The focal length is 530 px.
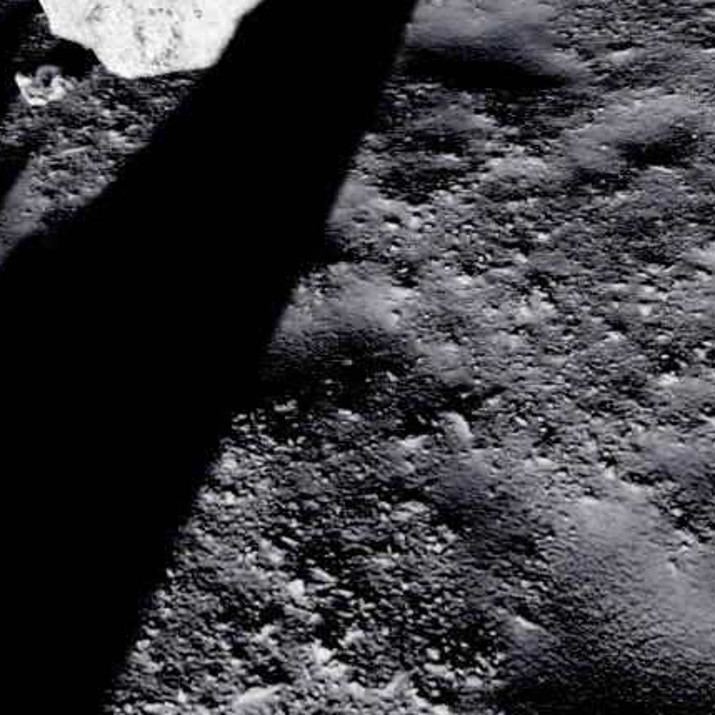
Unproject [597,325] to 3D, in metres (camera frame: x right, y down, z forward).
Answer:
(1.32, -0.17, 2.81)

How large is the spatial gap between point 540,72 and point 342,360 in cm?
268

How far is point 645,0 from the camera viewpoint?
400 centimetres

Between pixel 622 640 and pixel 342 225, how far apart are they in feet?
9.24

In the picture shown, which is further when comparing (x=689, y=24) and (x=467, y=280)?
(x=689, y=24)

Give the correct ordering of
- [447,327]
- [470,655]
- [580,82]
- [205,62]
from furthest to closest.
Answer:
[205,62]
[580,82]
[447,327]
[470,655]

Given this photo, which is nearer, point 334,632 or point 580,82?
point 334,632

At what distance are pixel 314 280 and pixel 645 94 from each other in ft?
8.50

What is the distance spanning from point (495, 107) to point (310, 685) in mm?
3737

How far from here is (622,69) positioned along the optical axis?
3681 mm

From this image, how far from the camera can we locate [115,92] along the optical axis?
4752 mm

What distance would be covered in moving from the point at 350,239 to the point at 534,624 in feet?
8.09

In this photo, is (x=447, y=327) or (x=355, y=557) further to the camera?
(x=447, y=327)

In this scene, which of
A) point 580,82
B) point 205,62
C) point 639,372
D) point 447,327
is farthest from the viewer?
point 205,62

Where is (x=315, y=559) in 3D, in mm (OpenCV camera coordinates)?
(-188, 965, 2553)

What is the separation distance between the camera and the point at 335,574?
2504mm

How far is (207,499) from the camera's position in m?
2.80

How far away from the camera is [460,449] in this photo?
2690mm

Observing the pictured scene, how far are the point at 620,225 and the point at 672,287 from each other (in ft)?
1.66

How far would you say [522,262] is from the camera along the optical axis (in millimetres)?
3123

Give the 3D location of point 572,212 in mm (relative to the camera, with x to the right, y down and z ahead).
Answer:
(1337, -893, 3202)

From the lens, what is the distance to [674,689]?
2.00 meters

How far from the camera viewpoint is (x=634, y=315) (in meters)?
2.79
